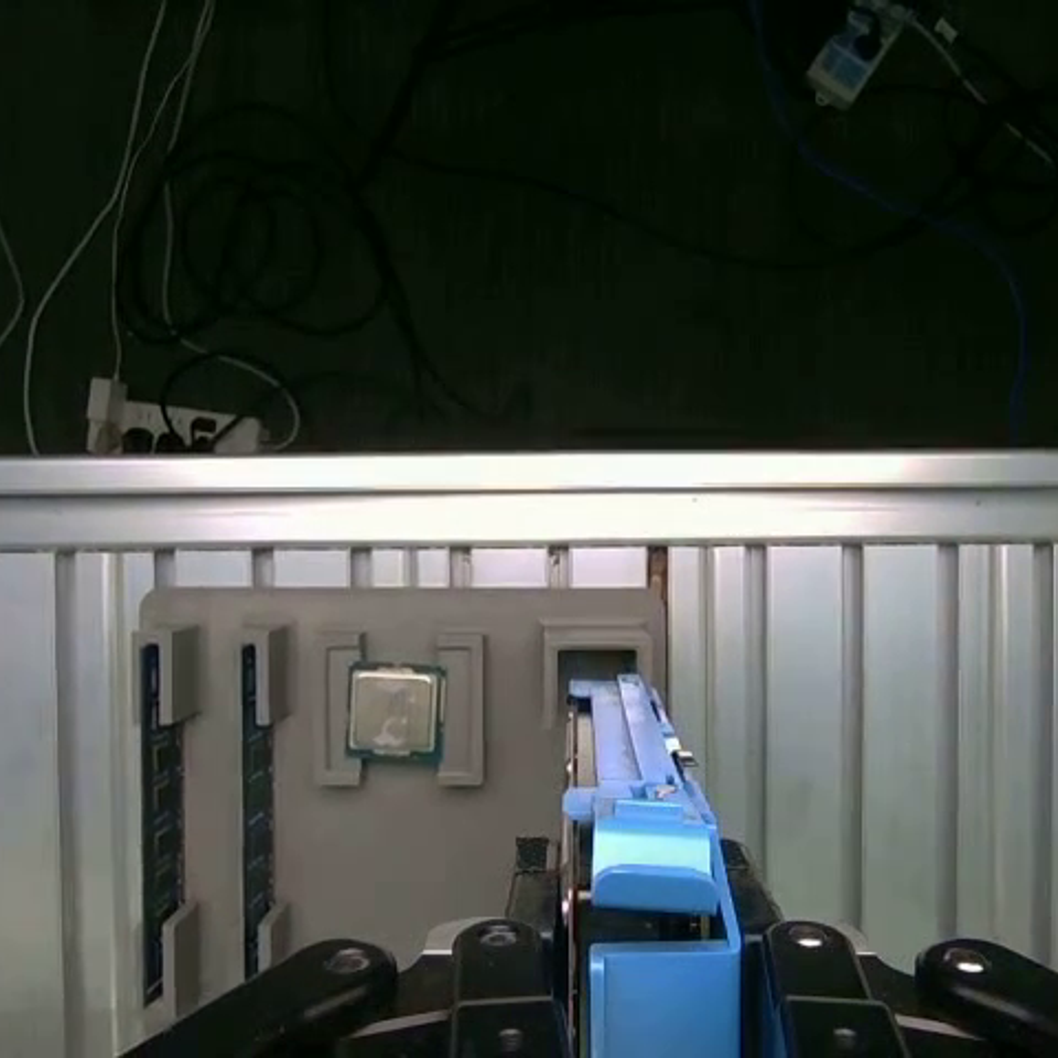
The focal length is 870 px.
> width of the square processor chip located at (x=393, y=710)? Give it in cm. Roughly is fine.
4cm
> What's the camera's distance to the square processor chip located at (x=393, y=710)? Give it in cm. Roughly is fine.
33cm
